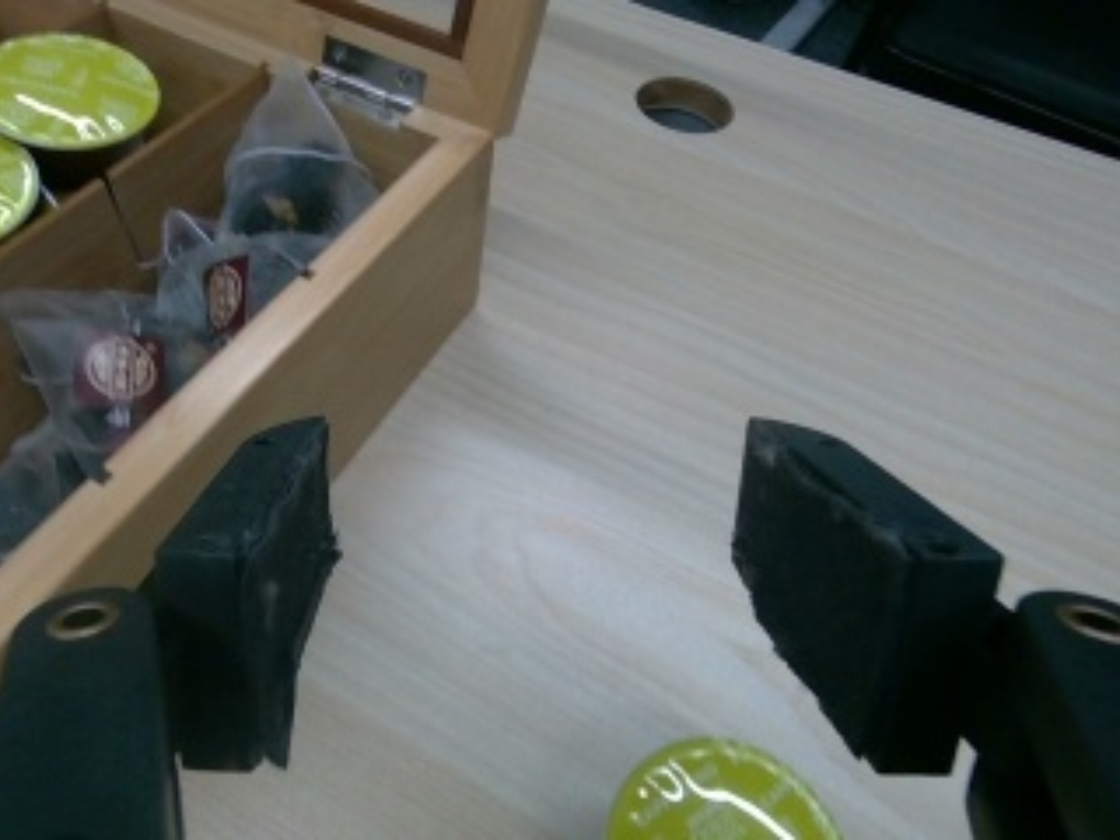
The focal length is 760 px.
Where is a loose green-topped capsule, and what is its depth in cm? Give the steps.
Location: (719, 792)
Endpoints: (621, 787), (806, 787)
Span in pixels = 806 − 621 = 185 px
True span ≈ 4.1 cm
Distance = focal length × true span ÷ span in pixels = 760 × 4.1 ÷ 185 = 16.8 cm
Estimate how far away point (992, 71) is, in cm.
85.3
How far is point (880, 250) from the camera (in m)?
0.33
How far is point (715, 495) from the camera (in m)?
0.25
